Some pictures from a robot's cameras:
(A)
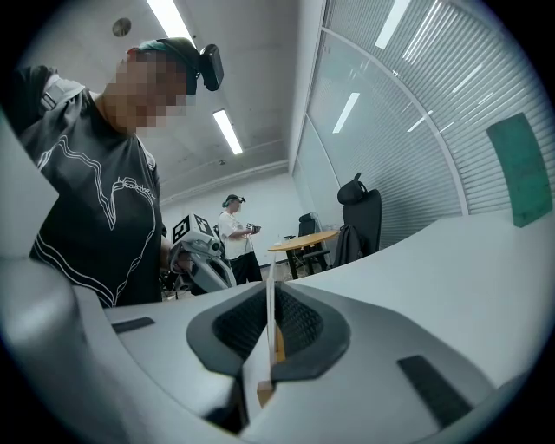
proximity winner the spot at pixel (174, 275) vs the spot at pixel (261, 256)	the spot at pixel (174, 275)
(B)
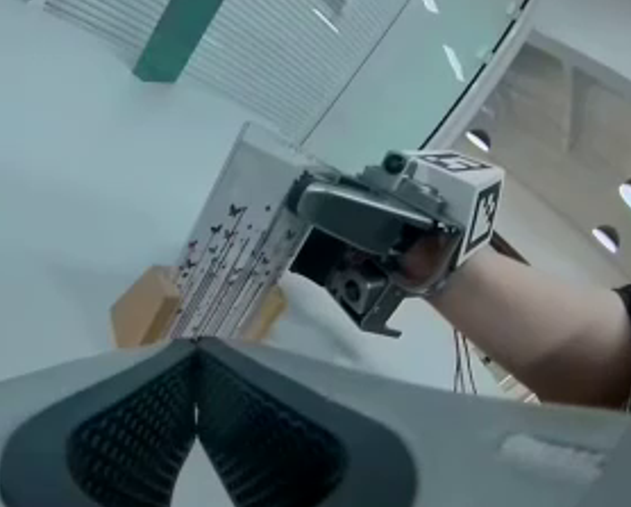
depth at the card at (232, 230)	18.5 cm
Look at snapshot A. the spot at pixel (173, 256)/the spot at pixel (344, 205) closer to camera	the spot at pixel (173, 256)
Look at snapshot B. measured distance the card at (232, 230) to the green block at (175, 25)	61.7 cm
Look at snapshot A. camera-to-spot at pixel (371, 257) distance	39.4 cm
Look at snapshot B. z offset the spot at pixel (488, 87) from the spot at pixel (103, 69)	141.8 cm
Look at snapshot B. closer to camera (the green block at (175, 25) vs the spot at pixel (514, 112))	the green block at (175, 25)
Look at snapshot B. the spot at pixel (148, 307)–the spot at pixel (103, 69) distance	56.1 cm
